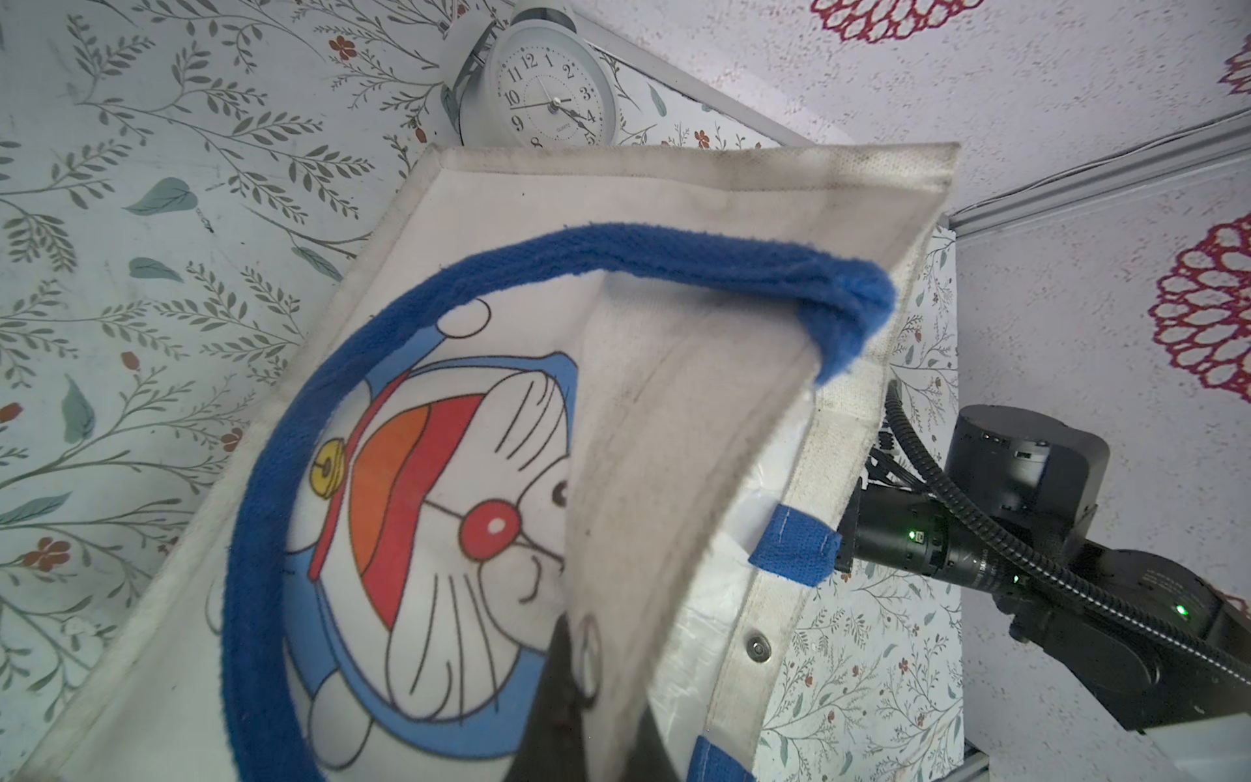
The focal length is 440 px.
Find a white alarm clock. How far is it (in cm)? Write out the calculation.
Pixel: (528, 90)
Edges: (443, 79), (602, 70)
Apparent span = √((602 - 443)² + (79 - 70)²) = 159 px
True span ≈ 11.5 cm
Depth = focal length × true span / apparent span = 440 × 11.5 / 159 = 31.8 cm
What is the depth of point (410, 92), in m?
0.31
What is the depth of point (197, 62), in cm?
25.8
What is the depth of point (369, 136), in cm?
29.8
